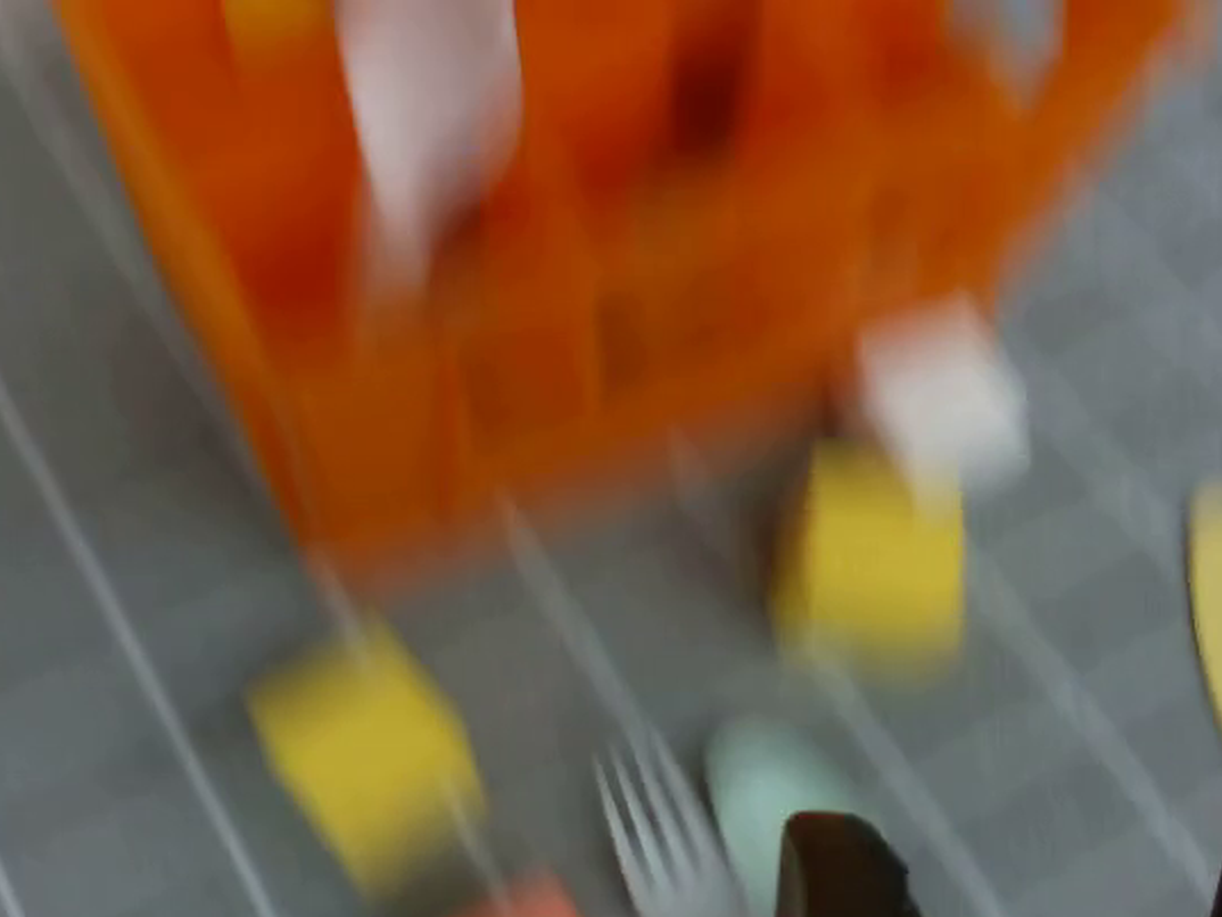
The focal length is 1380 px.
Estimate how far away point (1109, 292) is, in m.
0.443
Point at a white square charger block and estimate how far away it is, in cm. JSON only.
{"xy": [943, 403], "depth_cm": 38.1}
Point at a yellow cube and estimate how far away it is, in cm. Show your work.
Position in the image: (868, 567)
Opposite edges: (783, 535), (964, 569)
Apparent span = √((964 - 783)² + (569 - 535)²) = 184 px
True span ≈ 4.8 cm
Distance = focal length · true span / apparent span = 1380 · 4.8 / 184 = 36.0 cm
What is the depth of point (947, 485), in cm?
37.8
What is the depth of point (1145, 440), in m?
0.422
